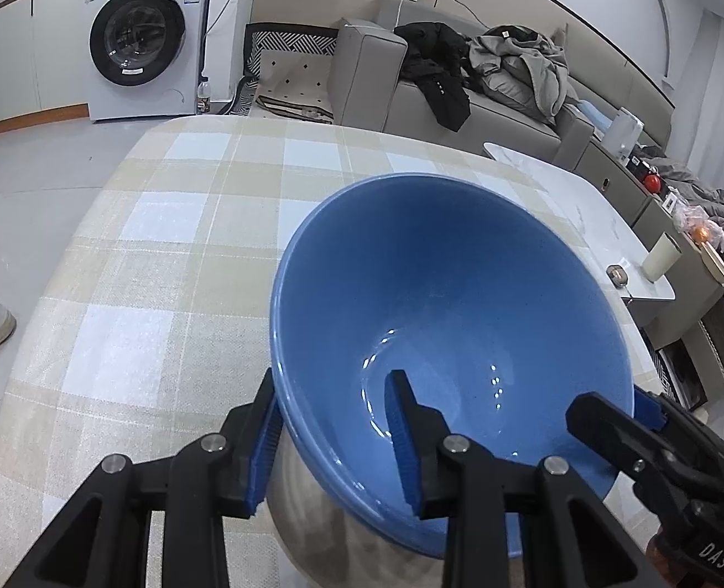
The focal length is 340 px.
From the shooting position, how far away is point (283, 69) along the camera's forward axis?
6.813 feet

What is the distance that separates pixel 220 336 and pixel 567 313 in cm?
26.9

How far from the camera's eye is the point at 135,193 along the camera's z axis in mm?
351

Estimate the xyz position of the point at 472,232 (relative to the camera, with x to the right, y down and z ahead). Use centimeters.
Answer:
(7.5, -4.1, 21.8)

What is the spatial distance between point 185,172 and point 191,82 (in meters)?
1.641

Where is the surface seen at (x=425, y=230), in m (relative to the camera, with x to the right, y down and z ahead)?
(0.040, -0.039, 0.210)

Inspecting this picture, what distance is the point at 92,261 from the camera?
26.7cm

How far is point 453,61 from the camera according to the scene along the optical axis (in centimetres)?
154.7

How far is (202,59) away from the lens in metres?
1.395

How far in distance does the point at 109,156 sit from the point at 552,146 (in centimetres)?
269.4

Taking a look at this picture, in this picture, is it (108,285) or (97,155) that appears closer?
(108,285)

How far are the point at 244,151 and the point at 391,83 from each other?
1.398 meters

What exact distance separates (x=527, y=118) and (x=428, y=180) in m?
2.252

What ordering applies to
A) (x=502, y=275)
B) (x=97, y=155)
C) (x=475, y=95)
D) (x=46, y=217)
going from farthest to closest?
(x=475, y=95)
(x=97, y=155)
(x=46, y=217)
(x=502, y=275)

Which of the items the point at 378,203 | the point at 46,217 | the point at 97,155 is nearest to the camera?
the point at 378,203

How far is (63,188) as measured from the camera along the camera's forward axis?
1.104 meters

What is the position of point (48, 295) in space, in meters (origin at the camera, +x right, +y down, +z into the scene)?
(-0.303, 0.002, 0.226)

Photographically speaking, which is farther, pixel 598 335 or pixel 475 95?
pixel 475 95

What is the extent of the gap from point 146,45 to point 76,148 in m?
0.741

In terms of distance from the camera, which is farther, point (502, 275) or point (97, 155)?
point (97, 155)

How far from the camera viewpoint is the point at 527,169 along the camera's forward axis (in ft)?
3.583

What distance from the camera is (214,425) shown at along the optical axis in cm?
21.6

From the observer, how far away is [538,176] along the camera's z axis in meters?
1.079
